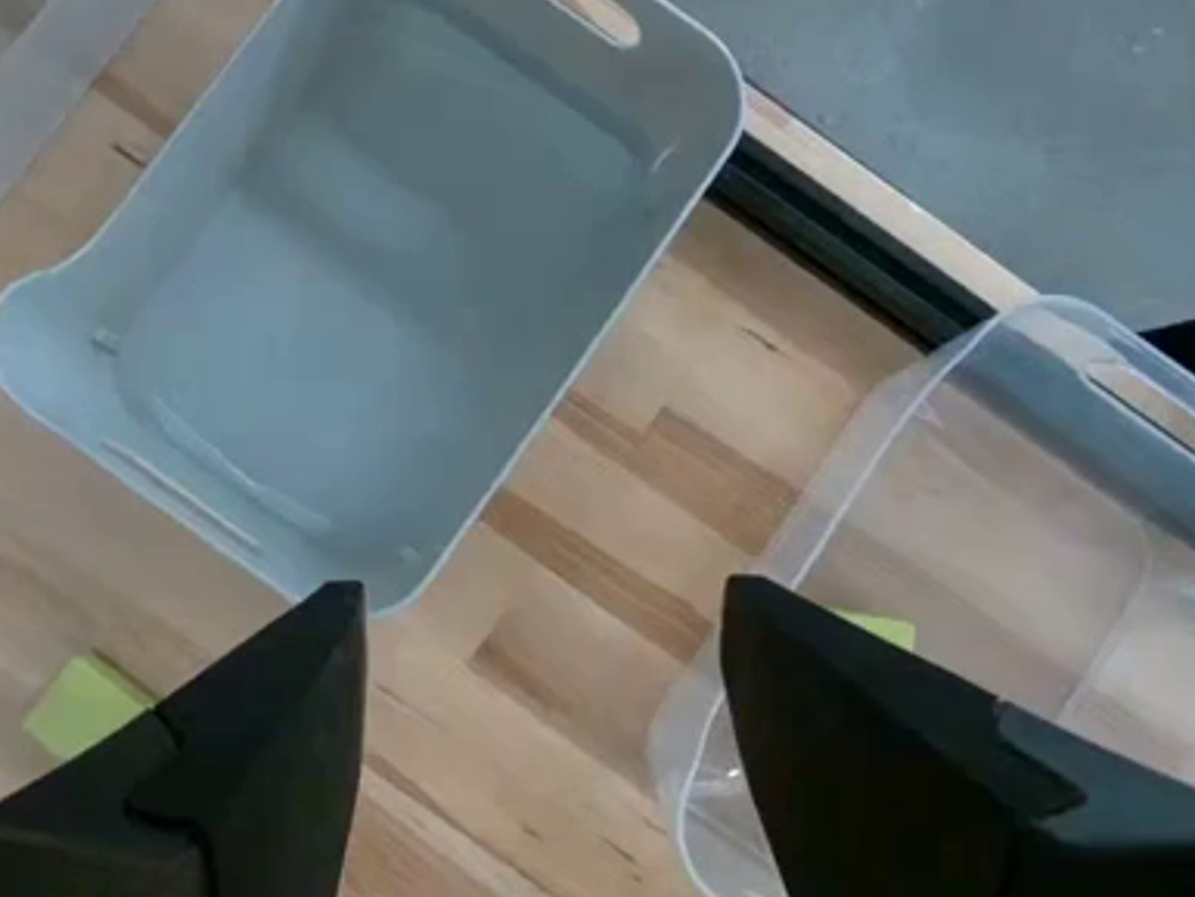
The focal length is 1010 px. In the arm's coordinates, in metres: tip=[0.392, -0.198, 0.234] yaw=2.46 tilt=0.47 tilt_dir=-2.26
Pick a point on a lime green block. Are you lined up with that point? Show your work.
Lime green block: at (88, 706)
Where the gripper would land: (492, 574)
Gap right in the picture ≈ -0.135 m
Gap up in the picture ≈ -0.044 m
Picture right, in the arm's axes = (cos(yaw), sin(yaw)) = (cos(2.46), sin(2.46)) = (-0.777, 0.630)
Picture up, in the arm's axes = (-sin(yaw), cos(yaw)) = (-0.630, -0.777)
Move = gap right * picture right + gap up * picture up = -0.135 * (-0.777, 0.630) + (-0.044) * (-0.630, -0.777) = (0.133, -0.051) m
Goal = tip + move = (0.392, -0.198) + (0.133, -0.051) = (0.525, -0.249) m
Distance to move = sqrt(0.133^2 + (-0.051)^2) = 0.142 m
Lined up (within 0.02 m)? 0.142 >= 0.02, so no
